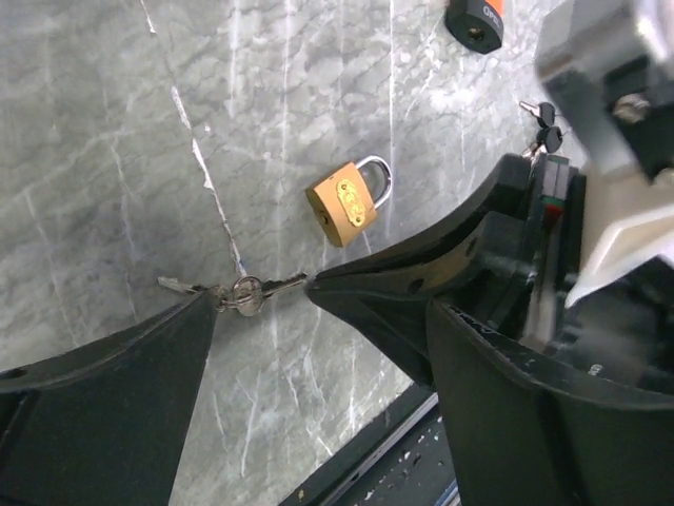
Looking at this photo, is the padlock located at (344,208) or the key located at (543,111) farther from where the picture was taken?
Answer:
The key is the more distant one.
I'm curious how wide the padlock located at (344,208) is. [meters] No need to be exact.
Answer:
Just about 0.04m.
